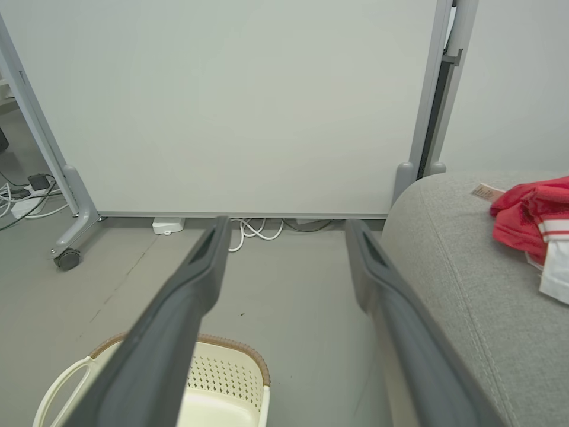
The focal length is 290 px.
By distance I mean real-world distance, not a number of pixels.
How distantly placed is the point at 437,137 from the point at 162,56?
2.192ft

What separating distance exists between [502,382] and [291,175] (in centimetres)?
63.9

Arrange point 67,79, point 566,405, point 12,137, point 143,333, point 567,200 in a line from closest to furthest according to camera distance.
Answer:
point 143,333 → point 566,405 → point 567,200 → point 67,79 → point 12,137

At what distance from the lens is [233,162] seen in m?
0.782

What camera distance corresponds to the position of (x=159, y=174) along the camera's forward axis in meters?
0.826

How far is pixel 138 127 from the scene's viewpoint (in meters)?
0.749

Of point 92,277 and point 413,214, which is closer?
point 413,214

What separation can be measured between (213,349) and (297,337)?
21.8cm

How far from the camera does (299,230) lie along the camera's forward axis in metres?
0.909

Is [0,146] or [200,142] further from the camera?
[0,146]

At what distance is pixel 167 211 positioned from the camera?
90.1cm

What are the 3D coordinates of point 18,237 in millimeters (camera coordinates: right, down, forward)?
(-906, 82, 969)

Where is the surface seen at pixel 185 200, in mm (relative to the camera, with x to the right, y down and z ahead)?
(-297, -38, 870)

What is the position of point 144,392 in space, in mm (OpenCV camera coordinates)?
(-27, 34, 55)

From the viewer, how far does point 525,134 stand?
650mm

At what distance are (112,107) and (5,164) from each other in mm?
1319

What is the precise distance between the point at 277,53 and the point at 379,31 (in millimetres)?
215

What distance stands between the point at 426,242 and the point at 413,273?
43 mm

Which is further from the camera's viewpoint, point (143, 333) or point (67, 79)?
point (67, 79)

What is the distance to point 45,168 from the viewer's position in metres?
1.417

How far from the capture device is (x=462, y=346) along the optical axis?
247mm

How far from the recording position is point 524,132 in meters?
0.648

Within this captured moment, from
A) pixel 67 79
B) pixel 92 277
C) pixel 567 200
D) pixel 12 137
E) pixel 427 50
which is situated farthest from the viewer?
pixel 12 137
